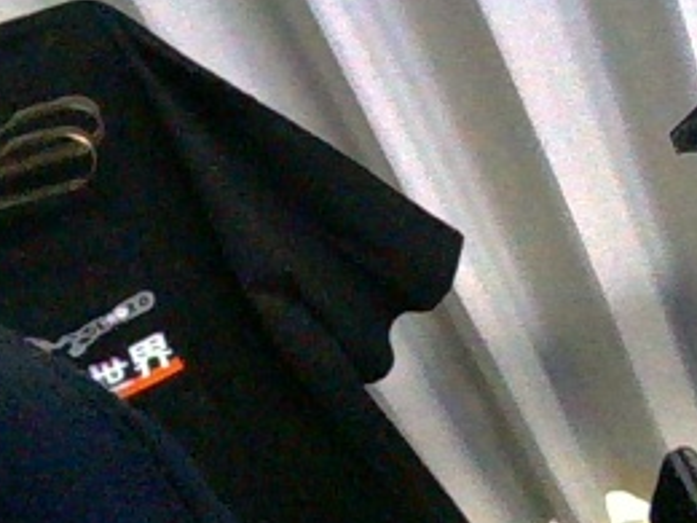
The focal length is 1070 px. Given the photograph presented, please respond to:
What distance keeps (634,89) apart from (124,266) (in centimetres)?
57.7

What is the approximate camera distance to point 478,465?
1.390 m

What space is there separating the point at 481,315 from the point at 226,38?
0.428 m

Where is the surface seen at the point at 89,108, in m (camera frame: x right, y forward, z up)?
(-0.130, 0.533, 0.076)

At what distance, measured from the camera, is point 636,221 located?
45.69 inches

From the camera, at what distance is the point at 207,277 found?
27.45 inches

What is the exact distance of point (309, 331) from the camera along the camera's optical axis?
0.725 m

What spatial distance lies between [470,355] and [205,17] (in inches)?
20.98

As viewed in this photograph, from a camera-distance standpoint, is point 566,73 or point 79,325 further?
point 566,73

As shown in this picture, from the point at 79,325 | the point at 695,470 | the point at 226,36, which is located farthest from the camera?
the point at 226,36

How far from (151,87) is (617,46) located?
0.546 metres

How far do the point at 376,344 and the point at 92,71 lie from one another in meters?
0.295

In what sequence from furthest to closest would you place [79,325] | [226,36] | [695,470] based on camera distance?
[226,36], [79,325], [695,470]

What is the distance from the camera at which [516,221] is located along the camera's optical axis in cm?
112.8

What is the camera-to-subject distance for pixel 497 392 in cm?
126.8

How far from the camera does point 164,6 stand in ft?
2.908

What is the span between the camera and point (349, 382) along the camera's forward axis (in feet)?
2.508

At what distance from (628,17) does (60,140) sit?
0.616 metres

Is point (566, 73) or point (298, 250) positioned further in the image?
point (566, 73)

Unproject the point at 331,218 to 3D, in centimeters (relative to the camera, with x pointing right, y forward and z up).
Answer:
(-1.2, 72.1, 2.8)

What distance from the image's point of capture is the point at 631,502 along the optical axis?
148.8 centimetres

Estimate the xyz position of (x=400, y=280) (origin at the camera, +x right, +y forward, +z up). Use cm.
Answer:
(3.7, 77.3, -1.4)

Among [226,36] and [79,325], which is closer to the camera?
[79,325]
